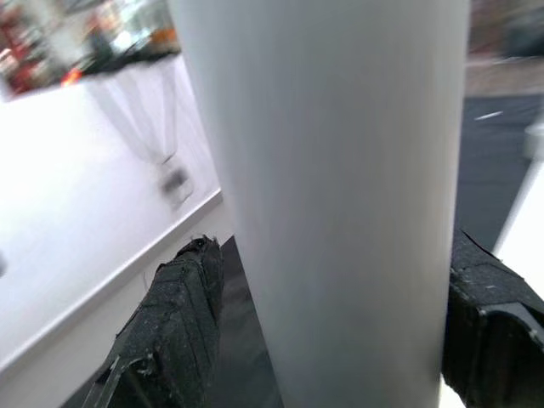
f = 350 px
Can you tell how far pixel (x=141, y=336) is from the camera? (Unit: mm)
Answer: Looking through the camera, pixel (x=141, y=336) is about 61mm away.
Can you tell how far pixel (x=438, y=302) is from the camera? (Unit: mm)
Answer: Looking through the camera, pixel (x=438, y=302) is about 61mm away.
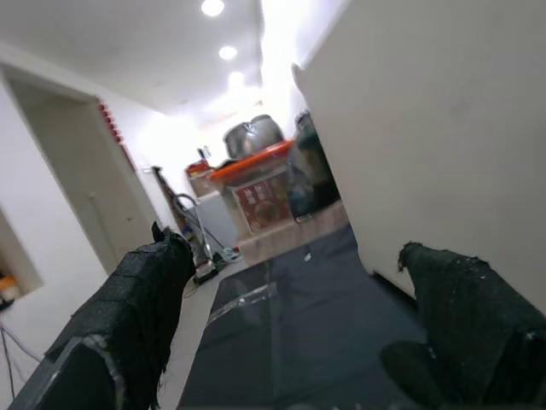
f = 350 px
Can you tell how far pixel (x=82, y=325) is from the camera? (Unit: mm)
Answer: Looking through the camera, pixel (x=82, y=325) is about 62mm away.
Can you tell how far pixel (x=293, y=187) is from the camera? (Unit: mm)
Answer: Looking through the camera, pixel (x=293, y=187) is about 1223mm away.
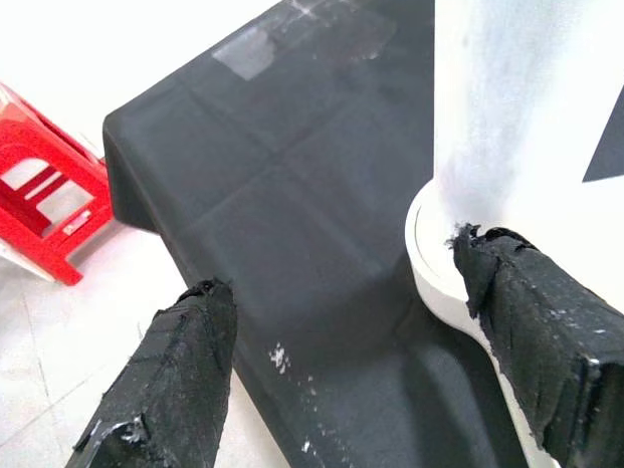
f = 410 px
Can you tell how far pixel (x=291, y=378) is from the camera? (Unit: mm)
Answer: Looking through the camera, pixel (x=291, y=378) is about 239mm away.
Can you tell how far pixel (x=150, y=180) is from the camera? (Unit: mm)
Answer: Looking through the camera, pixel (x=150, y=180) is about 384mm away.
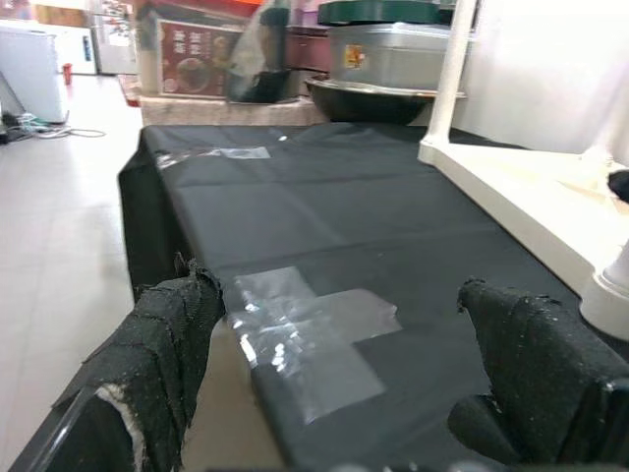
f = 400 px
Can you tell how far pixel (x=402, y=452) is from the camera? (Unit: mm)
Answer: Looking through the camera, pixel (x=402, y=452) is about 196mm away.
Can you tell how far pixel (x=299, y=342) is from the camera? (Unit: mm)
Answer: Looking through the camera, pixel (x=299, y=342) is about 262mm away.
